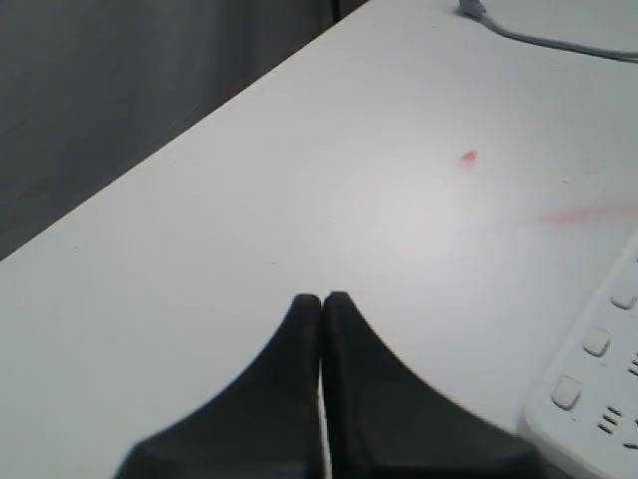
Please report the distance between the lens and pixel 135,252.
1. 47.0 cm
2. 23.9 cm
1. 47.0 cm
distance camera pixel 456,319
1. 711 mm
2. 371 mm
2. 371 mm
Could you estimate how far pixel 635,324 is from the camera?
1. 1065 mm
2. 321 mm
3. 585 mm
2. 321 mm
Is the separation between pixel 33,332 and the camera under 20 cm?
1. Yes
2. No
2. No
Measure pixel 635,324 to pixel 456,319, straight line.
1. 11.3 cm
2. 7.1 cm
1. 11.3 cm
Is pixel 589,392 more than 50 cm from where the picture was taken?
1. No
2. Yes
1. No
